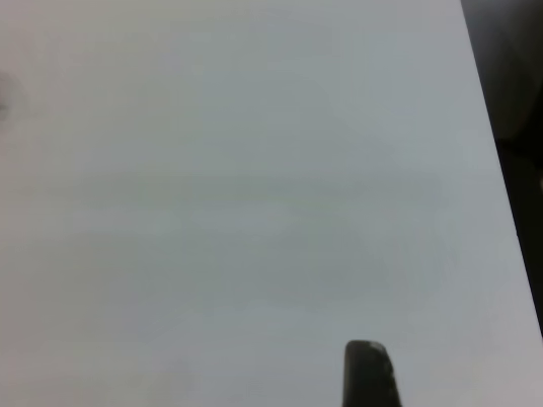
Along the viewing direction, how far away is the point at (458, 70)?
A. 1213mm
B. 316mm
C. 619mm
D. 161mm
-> C.
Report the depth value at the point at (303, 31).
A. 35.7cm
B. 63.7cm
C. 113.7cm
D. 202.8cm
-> B.
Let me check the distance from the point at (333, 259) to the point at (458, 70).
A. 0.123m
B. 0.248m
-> B.
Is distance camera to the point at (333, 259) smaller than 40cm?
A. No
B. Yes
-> A.
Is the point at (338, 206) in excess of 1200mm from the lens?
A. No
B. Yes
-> A.
